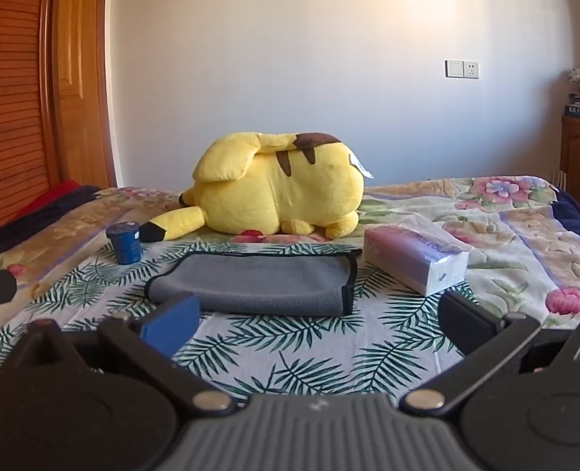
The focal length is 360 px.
Q: I need the actual distance from point (170, 160) to point (472, 259), not the on-screen one. Give it in cm.
A: 164
Q: I need the actual distance from point (163, 204) to point (302, 343), not the on-screen one. Give it in cm.
A: 71
Q: I need the actual distance from point (472, 98) to point (290, 17), not the on-screen one. Give it in cm.
A: 92
